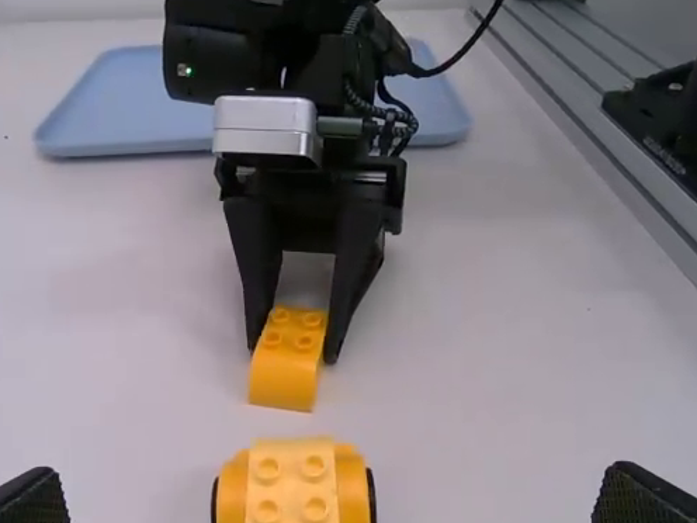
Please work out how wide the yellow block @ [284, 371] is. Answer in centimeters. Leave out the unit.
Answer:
3.3
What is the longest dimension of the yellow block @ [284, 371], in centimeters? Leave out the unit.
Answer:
5.2
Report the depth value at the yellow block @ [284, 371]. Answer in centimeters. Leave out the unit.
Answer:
25.8
